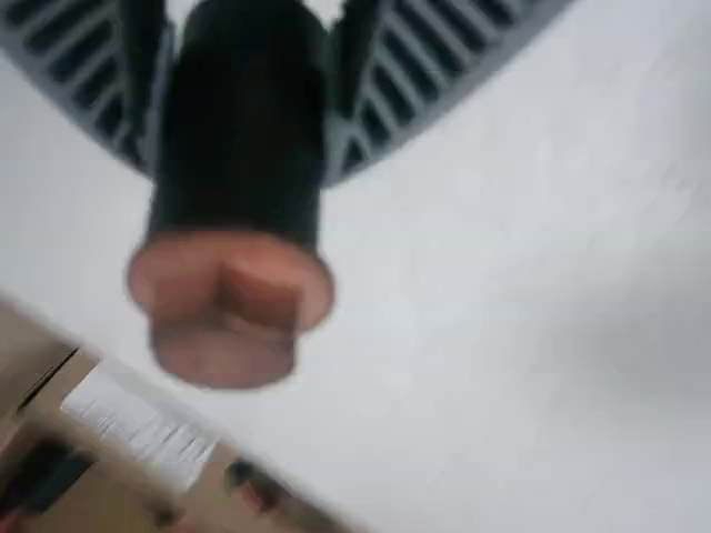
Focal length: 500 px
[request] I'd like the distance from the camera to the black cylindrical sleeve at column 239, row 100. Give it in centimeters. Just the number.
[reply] 10.5
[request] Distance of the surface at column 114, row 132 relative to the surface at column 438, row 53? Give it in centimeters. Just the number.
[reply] 7.2
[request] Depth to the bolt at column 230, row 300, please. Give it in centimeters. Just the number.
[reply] 9.6
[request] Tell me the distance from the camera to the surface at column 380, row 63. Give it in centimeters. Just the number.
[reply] 9.6
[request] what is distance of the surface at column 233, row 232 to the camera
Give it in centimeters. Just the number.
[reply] 9.2
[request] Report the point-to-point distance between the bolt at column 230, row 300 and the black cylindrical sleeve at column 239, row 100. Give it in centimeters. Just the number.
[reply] 4.2
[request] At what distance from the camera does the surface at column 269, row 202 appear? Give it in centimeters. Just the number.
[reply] 9.6
